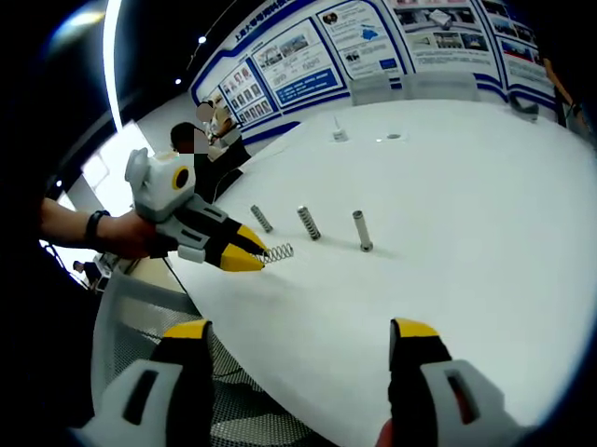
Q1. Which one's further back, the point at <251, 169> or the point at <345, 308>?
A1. The point at <251, 169>.

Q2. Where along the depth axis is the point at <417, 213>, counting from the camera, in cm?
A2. 24.4 cm.

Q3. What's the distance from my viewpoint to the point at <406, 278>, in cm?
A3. 18.8 cm.

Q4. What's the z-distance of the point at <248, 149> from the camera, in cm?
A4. 380.5 cm.

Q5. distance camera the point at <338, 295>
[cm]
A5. 21.2 cm.

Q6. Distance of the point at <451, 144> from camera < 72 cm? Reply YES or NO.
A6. YES.

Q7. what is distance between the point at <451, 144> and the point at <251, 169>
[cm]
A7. 69.4 cm.

